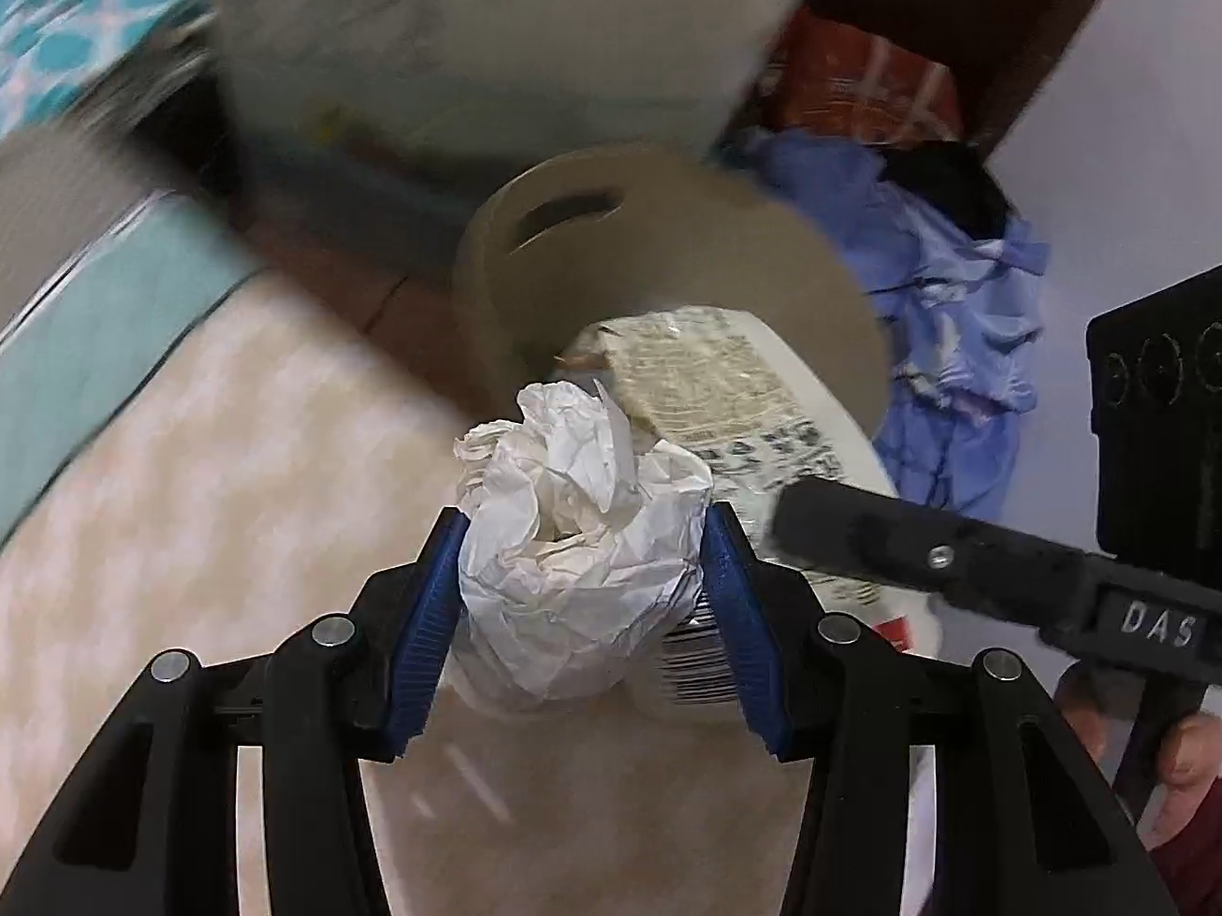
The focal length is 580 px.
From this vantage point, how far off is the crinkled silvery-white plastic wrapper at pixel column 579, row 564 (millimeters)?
Around 109 mm.

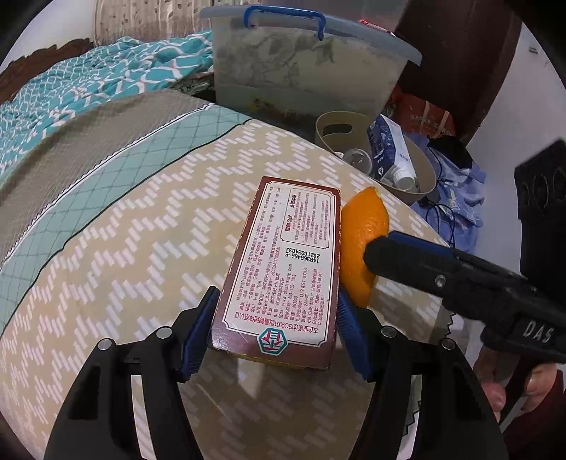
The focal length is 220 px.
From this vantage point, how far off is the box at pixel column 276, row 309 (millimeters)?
Around 98 mm.

